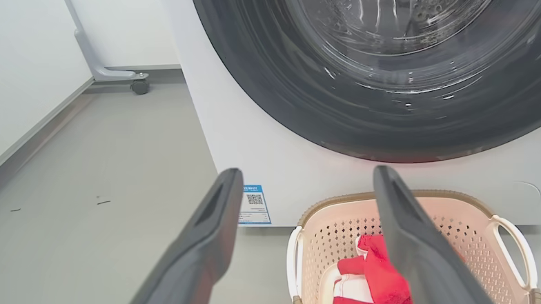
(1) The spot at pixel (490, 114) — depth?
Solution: 36.2cm
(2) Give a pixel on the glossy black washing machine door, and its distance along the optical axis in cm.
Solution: (248, 47), 37.7cm
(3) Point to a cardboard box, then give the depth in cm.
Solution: not in this picture
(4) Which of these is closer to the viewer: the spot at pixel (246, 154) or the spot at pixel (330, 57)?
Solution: the spot at pixel (330, 57)
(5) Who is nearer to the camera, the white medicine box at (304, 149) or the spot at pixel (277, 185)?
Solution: no white medicine box visible
